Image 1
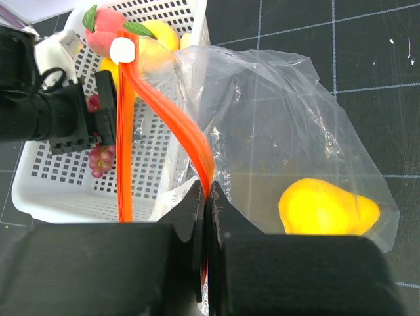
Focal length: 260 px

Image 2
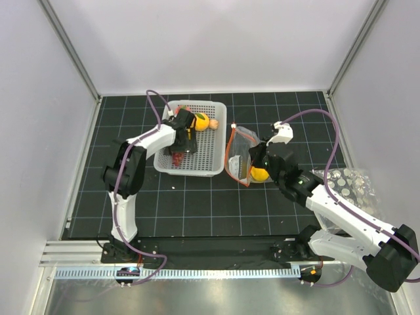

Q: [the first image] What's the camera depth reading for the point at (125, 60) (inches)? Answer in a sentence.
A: I'd say 5.4 inches.
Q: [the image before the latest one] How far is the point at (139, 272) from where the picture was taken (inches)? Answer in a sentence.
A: It's roughly 1.2 inches from the lens.
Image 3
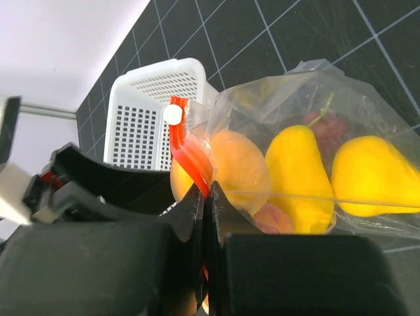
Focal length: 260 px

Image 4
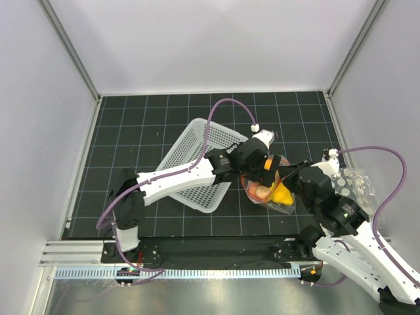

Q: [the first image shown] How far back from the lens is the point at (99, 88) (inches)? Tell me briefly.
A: Roughly 13.1 inches from the viewpoint.
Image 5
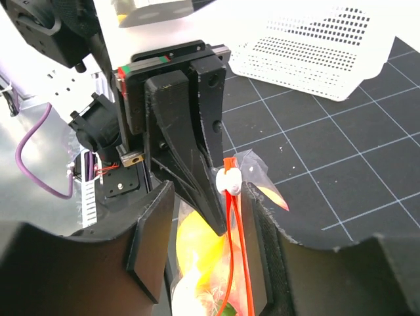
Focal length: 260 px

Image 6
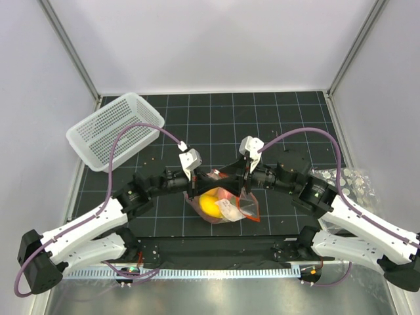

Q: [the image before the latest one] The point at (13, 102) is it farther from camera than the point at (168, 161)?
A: Yes
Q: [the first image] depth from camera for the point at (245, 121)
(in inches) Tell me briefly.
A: Around 14.6 inches.
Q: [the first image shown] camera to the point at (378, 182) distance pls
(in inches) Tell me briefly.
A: Roughly 11.1 inches.
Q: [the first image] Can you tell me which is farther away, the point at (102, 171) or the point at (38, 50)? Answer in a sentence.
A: That would be the point at (102, 171).
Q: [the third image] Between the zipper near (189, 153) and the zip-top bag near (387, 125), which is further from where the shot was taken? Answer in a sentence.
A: The zip-top bag sits farther back.
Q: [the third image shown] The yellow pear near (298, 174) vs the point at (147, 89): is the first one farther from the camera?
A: No
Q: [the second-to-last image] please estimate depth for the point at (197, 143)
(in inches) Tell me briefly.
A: Somewhere near 7.0 inches.
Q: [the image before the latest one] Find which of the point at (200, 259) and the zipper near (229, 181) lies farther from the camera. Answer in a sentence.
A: It's the point at (200, 259).
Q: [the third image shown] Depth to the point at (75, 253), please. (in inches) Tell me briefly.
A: Depth: 1.3 inches.
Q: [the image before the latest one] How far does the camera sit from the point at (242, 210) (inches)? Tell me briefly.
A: 5.2 inches.
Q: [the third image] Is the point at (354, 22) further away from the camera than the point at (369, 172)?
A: Yes
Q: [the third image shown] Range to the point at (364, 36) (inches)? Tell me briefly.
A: About 11.2 inches.
